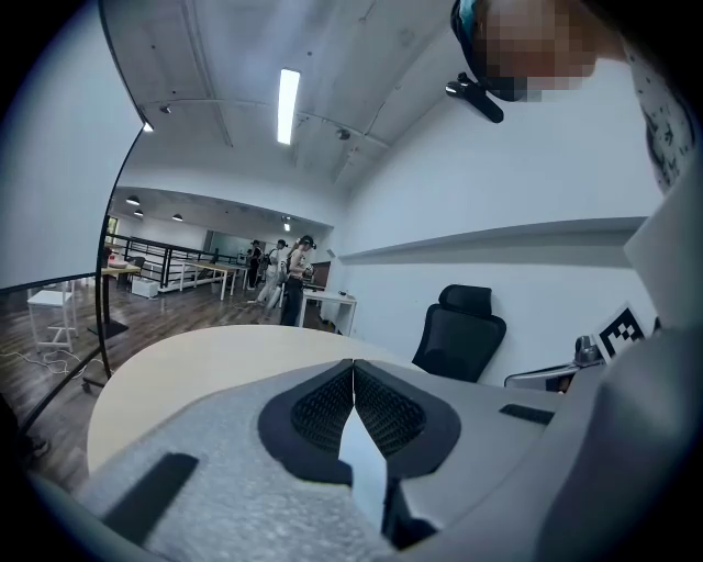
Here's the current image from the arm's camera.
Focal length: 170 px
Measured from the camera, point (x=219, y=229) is 3.6 m away.
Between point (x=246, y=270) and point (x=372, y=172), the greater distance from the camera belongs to point (x=246, y=270).
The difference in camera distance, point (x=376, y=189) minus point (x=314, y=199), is -0.9 m.
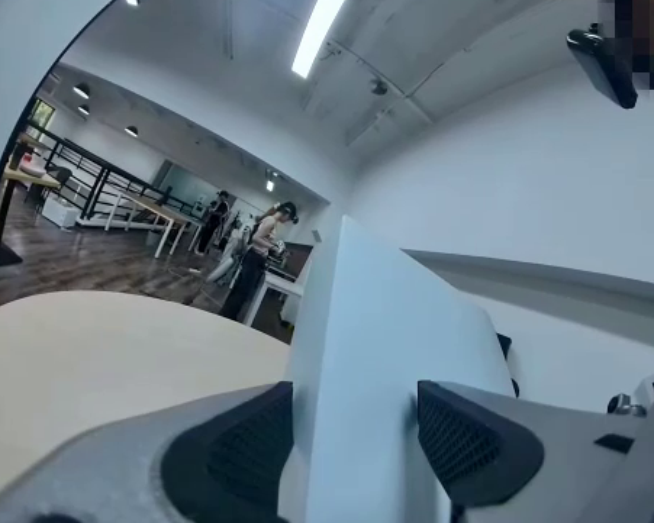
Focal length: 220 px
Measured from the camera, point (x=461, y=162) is 1.6 m away.
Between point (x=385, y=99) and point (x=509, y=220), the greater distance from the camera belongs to point (x=385, y=99).
